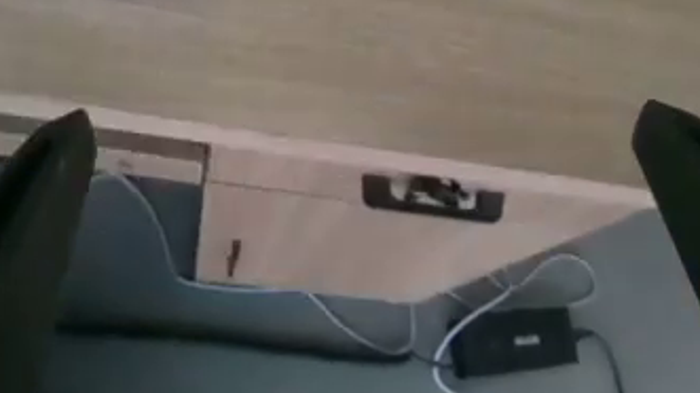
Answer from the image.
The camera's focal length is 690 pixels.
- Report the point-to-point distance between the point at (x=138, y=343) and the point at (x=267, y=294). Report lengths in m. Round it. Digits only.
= 0.21
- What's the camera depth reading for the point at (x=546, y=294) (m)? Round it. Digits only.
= 1.21
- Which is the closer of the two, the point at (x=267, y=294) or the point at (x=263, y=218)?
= point at (x=263, y=218)
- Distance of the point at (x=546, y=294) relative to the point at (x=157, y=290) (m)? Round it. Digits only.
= 0.64
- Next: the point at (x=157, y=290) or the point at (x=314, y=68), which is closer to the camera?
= point at (x=314, y=68)
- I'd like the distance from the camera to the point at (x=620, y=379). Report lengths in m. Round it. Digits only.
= 1.20
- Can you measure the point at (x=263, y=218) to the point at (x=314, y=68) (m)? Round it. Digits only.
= 0.23
